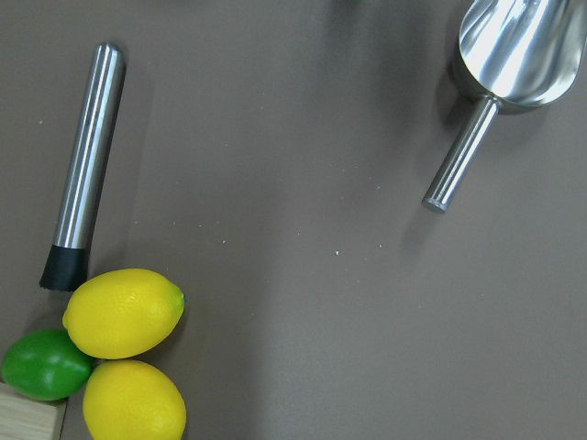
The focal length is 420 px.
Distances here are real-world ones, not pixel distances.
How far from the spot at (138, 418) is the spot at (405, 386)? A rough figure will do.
approx 21 centimetres

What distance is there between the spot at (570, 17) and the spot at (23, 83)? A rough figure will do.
Roughly 46 centimetres.

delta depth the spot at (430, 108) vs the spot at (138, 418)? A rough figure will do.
The gap is 5 centimetres.

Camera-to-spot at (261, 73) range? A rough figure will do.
It's 36 centimetres away.

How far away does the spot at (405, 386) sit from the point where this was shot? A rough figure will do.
That's 36 centimetres.

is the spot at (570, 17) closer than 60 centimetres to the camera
yes

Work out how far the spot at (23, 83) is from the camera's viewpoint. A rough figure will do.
The camera is 37 centimetres from the spot at (23, 83).

